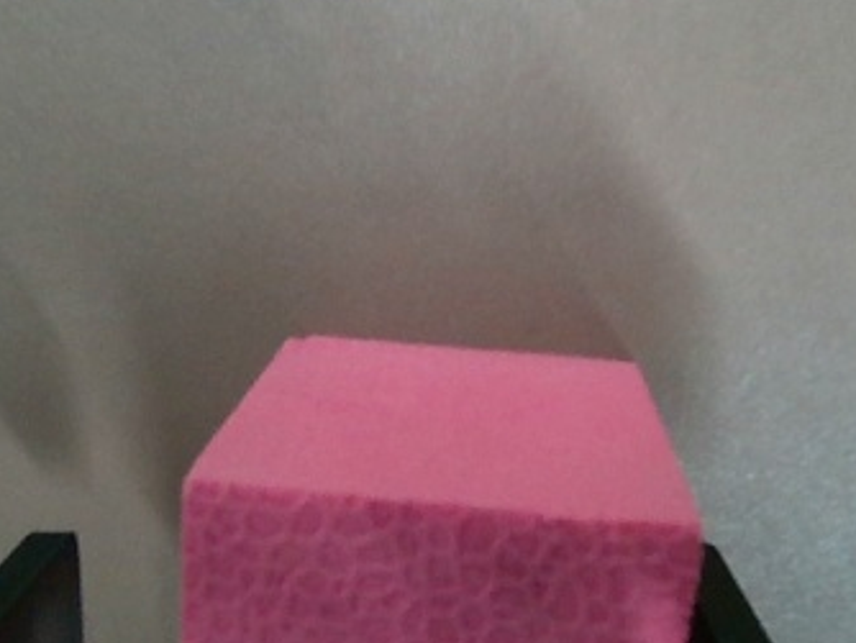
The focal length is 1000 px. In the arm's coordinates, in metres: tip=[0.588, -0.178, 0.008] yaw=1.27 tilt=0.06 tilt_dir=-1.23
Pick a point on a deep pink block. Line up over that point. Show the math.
Deep pink block: at (442, 541)
Spot straight below the gripper: (373, 593)
Error right in the picture ≈ 0.014 m
Error up in the picture ≈ 0.032 m
Picture right, in the arm's axes = (cos(yaw), sin(yaw)) = (cos(1.27), sin(1.27)) = (0.296, 0.955)
Picture up, in the arm's axes = (-sin(yaw), cos(yaw)) = (-0.955, 0.296)
Move = error right * picture right + error up * picture up = 0.014 * (0.296, 0.955) + 0.032 * (-0.955, 0.296) = (-0.026, 0.023) m
Target = tip + move = (0.588, -0.178) + (-0.026, 0.023) = (0.562, -0.155) m
Length of the move = sqrt((-0.026)^2 + 0.023^2) = 0.035 m
Lined up already (within 0.02 m)? 0.035 >= 0.02, so no
